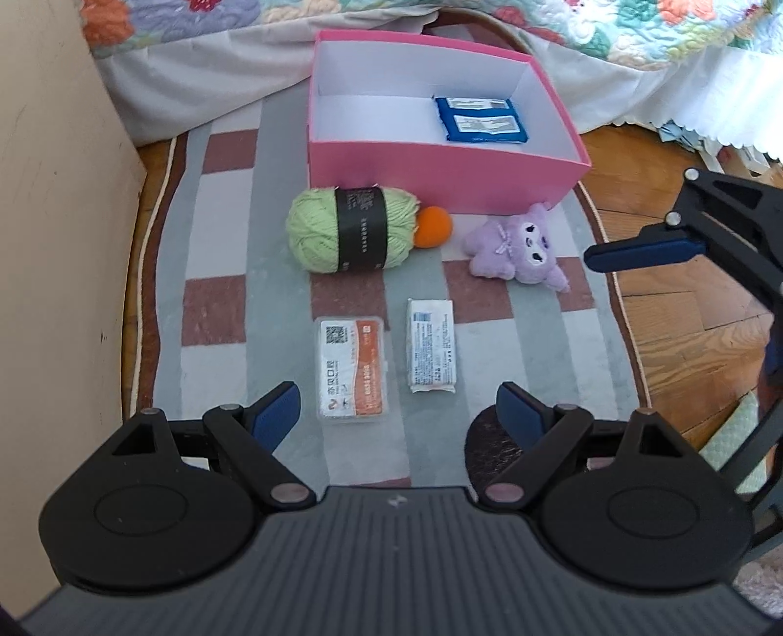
Query: Cropping in from just one edge, from which edge, bottom or top, would the blue wipes packet at [471, 120] survive longer than the white packet at [430, 319]?
Result: Bottom
Query: Which side of the purple plush toy would you tap to send it toward the middle of the picture, right or left?
Result: Right
Query: Of right or left, which half of the picture lacks the purple plush toy?
Result: Left
Query: Suppose the wrist-camera picture is spun 180 degrees. Of the blue wipes packet at [471, 120] or the white packet at [430, 319], which ends up closer to the image's top?
Result: The white packet
